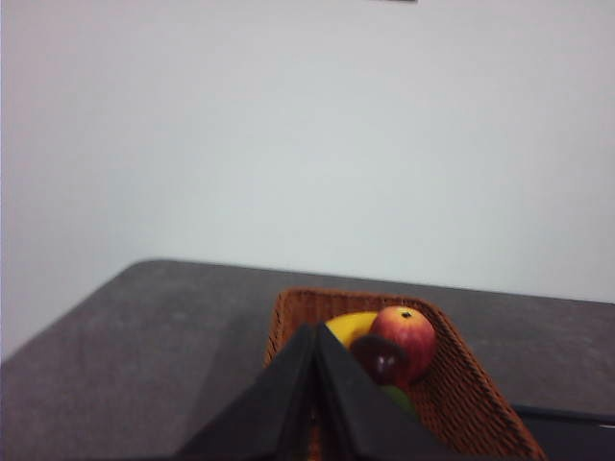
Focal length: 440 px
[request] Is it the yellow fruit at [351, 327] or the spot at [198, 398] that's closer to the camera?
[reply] the spot at [198, 398]
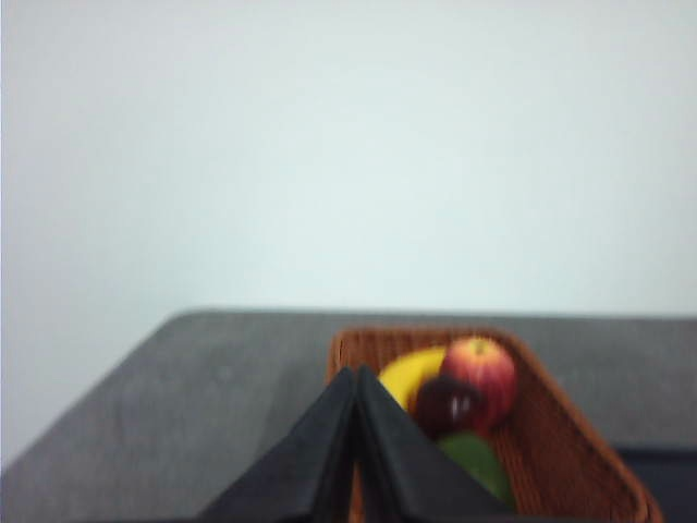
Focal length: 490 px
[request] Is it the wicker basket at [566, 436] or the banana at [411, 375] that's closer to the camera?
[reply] the wicker basket
